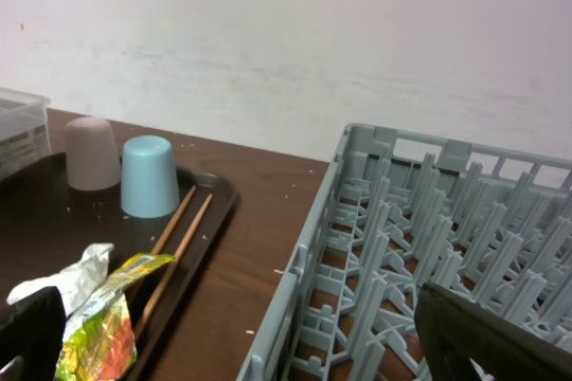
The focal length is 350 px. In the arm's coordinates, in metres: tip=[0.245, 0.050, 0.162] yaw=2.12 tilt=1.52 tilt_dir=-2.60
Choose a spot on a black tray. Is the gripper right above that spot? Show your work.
Black tray: at (10, 236)
Where the gripper would land: below the image
Gap right in the image ≈ -0.248 m
Gap up in the image ≈ 0.239 m
Image right, in the arm's axes = (cos(yaw), sin(yaw)) = (cos(2.12), sin(2.12)) = (-0.522, 0.853)
Image up, in the arm's axes = (-sin(yaw), cos(yaw)) = (-0.853, -0.522)
Move = gap right * image right + gap up * image up = -0.248 * (-0.522, 0.853) + 0.239 * (-0.853, -0.522) = (-0.074, -0.336) m
New position = tip + move = (0.245, 0.050) + (-0.074, -0.336) = (0.171, -0.286) m
Distance to move = sqrt((-0.074)^2 + (-0.336)^2) = 0.344 m
Lined up (within 0.02 m)? 0.344 >= 0.02, so no
